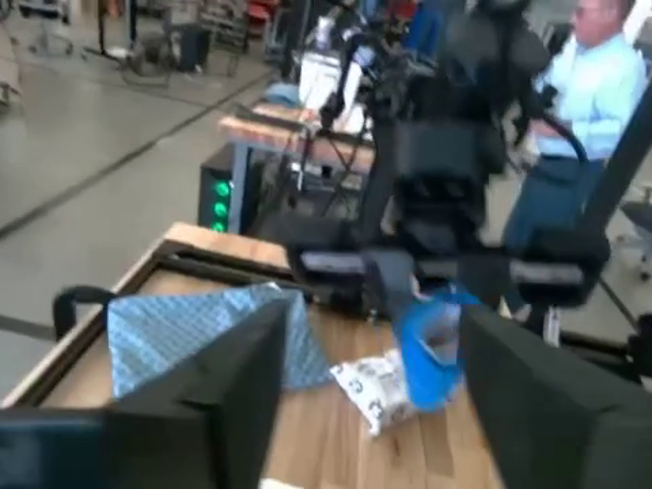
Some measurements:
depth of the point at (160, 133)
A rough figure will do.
about 3.9 m
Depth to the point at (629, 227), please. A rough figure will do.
about 3.7 m
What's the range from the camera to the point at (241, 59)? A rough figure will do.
about 5.8 m
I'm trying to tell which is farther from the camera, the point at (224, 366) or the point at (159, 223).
the point at (159, 223)
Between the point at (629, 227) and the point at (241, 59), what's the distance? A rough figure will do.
about 4.8 m
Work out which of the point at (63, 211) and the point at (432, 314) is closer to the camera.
the point at (432, 314)
